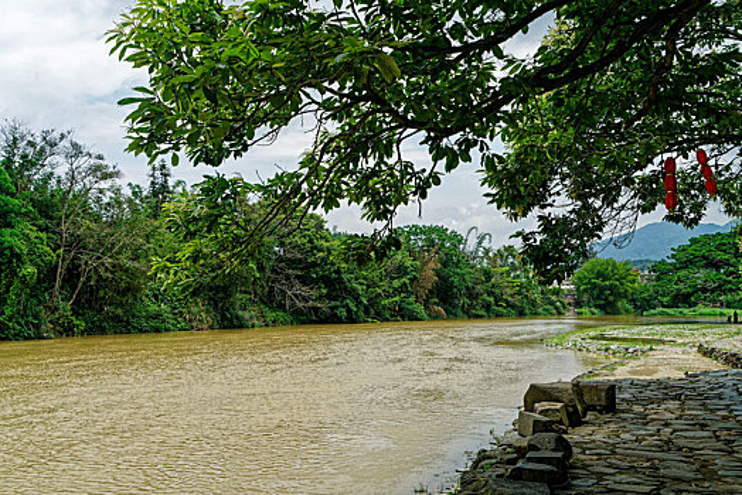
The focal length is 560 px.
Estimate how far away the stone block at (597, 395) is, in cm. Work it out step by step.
Endpoints: (579, 387), (616, 387)
Actual size: about 35.0 cm
Apparent size = 616 - 579 = 37 px
Depth = focal length * actual size / apparent size = 560 * 35.0 / 37 = 529.7 cm
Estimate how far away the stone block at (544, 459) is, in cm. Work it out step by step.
Endpoints: (525, 455), (567, 465)
Actual size: about 24.9 cm
Apparent size = sqrt((567 - 525)^2 + (465 - 455)^2) = 43 px
Depth = focal length * actual size / apparent size = 560 * 24.9 / 43 = 324.3 cm
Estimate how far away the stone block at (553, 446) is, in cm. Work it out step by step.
Endpoints: (528, 440), (572, 449)
Actual size: about 29.0 cm
Apparent size = sqrt((572 - 528)^2 + (449 - 440)^2) = 45 px
Depth = focal length * actual size / apparent size = 560 * 29.0 / 45 = 360.9 cm
